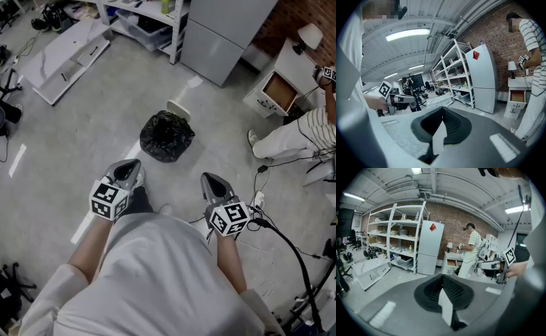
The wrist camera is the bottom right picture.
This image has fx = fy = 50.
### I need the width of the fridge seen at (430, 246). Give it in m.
I'd say 0.54 meters.

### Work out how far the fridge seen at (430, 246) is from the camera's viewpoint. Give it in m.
Maybe 1.23 meters.

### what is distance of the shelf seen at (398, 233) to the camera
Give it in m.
Maybe 1.52 meters.

